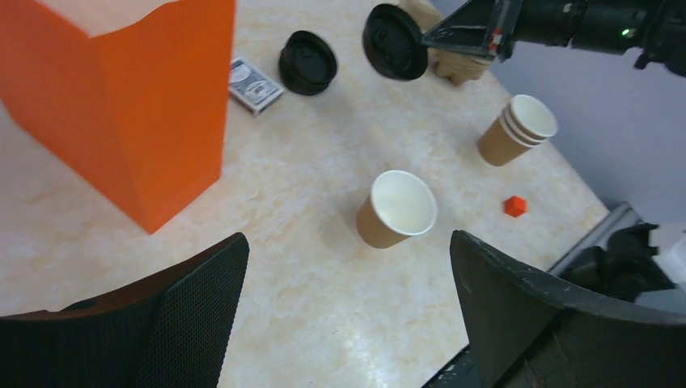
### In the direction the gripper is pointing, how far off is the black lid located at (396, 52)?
Along where the gripper points, the separation between its tips and the black lid located at (396, 52) is 0.302 metres.

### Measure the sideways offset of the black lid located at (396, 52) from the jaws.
The left/right displacement of the black lid located at (396, 52) relative to the tool tip is 0.055 metres right.

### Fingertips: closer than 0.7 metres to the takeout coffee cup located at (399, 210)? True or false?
true

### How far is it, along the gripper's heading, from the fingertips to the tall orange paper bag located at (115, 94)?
For the fingertips to be even with the tall orange paper bag, the arm must advance 0.103 metres.

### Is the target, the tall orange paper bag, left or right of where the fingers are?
From the hand's current position, the tall orange paper bag is to the left.

